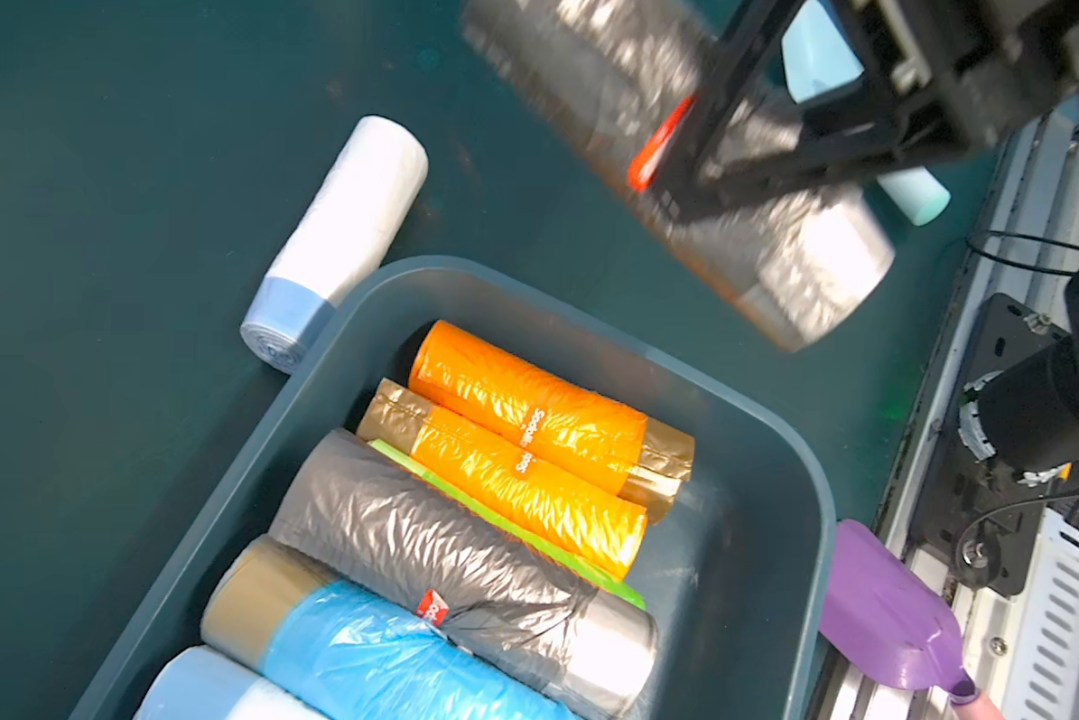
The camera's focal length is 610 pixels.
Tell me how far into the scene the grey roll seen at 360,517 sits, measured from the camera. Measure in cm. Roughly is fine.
About 23 centimeters.

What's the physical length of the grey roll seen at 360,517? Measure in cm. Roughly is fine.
Roughly 15 centimeters.

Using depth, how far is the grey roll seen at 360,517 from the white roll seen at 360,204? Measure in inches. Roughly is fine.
7 inches or so.

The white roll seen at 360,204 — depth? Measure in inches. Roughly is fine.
Close to 13 inches.

